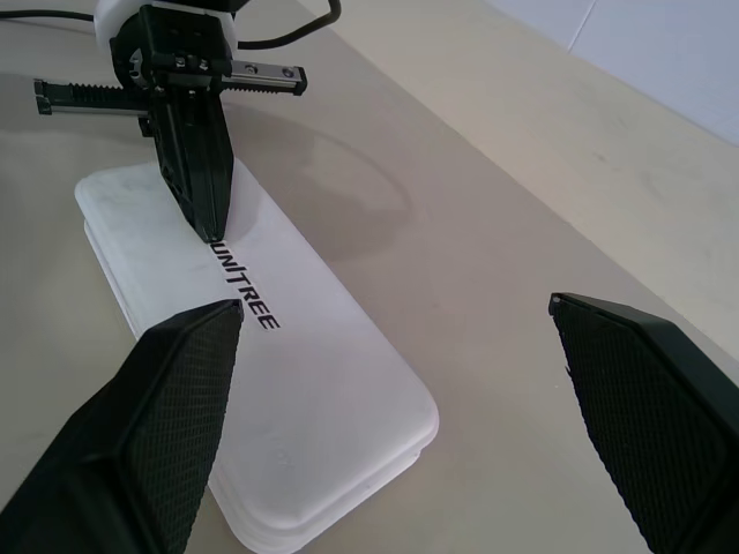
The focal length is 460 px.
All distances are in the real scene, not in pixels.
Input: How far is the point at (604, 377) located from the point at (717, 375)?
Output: 1.9 cm
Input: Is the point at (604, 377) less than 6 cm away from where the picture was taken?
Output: No
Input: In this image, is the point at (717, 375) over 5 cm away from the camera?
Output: Yes
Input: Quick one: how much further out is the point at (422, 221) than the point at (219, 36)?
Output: 7.0 cm
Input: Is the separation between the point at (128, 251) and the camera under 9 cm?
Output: No
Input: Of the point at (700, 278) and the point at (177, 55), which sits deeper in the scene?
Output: The point at (700, 278)
